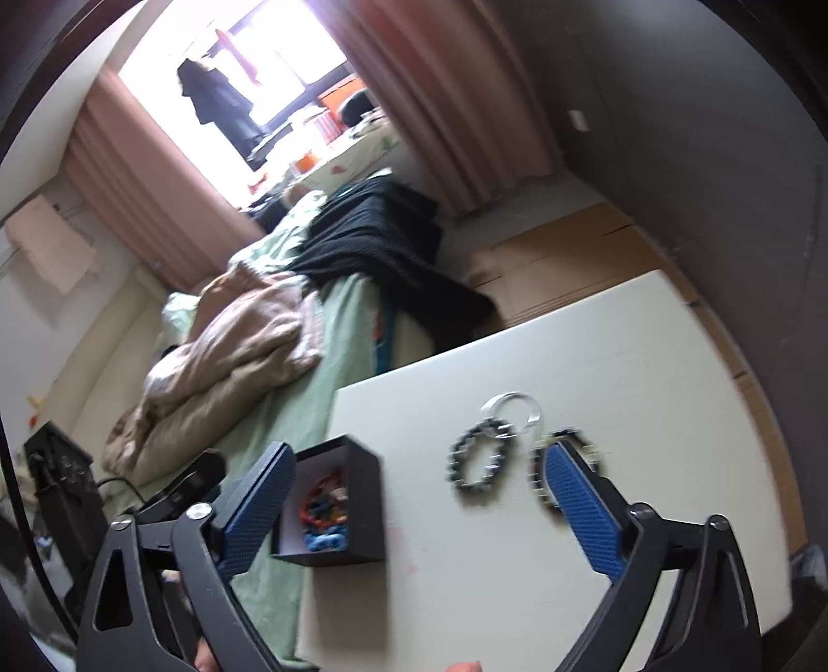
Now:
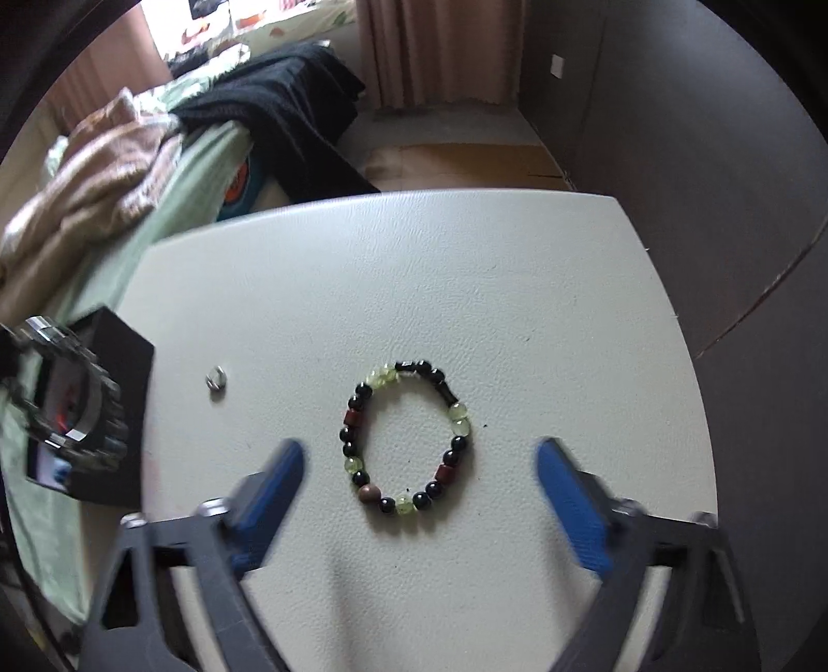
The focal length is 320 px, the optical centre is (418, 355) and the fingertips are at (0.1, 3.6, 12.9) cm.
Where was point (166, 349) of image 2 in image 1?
[389, 455]
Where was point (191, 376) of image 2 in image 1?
[413, 468]
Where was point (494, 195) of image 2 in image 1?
[582, 305]
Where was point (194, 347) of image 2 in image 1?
[411, 449]
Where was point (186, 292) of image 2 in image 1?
[393, 417]
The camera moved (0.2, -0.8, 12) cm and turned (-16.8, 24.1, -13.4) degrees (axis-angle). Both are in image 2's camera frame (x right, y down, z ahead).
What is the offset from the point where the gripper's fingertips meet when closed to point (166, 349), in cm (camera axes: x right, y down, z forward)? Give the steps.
Match in image 1: (389, 455)
Lens distortion: too large to triangulate
Depth ≈ 16.7 cm
Right of the camera ≈ -17.0 cm
Down from the camera ≈ -0.5 cm
Offset = (right, down, depth) - fingertips = (-17.0, -0.5, 16.7) - (0.1, 3.6, 12.9) = (-17.1, -4.1, 3.8) cm
Between the fingers? no
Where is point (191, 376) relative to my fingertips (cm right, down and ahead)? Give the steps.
Match in image 1: (413, 468)
Lens distortion: too large to triangulate
Depth ≈ 15.7 cm
Right of the camera ≈ -13.6 cm
Down from the camera ≈ 1.2 cm
Offset = (right, down, depth) - fingertips = (-13.6, 1.2, 15.7) - (0.1, 3.6, 12.9) = (-13.7, -2.4, 2.8) cm
Between the fingers? no
